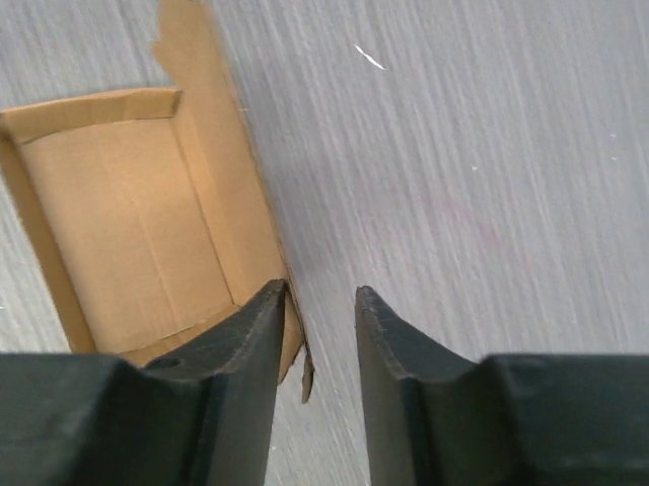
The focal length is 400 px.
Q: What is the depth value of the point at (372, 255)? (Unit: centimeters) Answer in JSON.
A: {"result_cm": 27.2}
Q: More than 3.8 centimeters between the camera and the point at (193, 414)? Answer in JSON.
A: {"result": true}
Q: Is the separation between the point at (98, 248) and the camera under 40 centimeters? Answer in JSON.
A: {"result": true}
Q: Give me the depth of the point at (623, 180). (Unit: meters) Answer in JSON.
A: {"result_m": 0.352}
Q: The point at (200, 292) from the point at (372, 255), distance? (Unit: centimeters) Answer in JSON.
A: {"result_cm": 11.4}
